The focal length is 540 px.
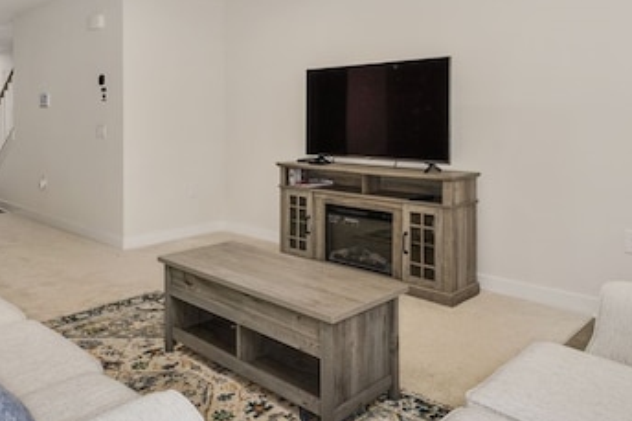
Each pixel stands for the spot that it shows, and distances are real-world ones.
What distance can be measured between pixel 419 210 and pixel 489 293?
75 centimetres

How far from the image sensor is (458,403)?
2391 mm

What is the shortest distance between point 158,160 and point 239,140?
860 millimetres

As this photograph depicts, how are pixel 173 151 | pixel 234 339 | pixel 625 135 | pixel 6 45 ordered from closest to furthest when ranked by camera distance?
pixel 234 339
pixel 625 135
pixel 173 151
pixel 6 45

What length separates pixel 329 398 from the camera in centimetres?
203

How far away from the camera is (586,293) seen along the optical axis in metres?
3.60

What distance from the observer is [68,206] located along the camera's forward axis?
213 inches

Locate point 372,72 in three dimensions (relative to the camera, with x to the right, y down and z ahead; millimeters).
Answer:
(411, -1049, 4090)

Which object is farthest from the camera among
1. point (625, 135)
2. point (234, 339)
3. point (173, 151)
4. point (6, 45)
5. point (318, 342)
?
point (6, 45)

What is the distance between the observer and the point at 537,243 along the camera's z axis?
3.73m

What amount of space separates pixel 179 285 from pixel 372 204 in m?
1.75

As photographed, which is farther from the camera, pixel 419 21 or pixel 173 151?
pixel 173 151

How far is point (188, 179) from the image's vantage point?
5.30m

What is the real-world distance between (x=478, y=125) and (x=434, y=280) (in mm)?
1114

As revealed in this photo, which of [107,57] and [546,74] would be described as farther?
[107,57]

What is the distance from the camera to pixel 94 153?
5.03 m

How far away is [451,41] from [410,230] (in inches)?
54.7

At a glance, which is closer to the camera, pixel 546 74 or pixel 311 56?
pixel 546 74

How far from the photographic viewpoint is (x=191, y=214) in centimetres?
537

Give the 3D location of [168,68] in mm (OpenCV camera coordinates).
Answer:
(-1417, -1352, 4963)

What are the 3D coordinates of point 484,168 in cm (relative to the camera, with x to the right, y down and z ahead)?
(114, -31, 388)

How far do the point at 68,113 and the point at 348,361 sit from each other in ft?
14.5

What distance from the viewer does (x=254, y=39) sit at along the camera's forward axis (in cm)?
515
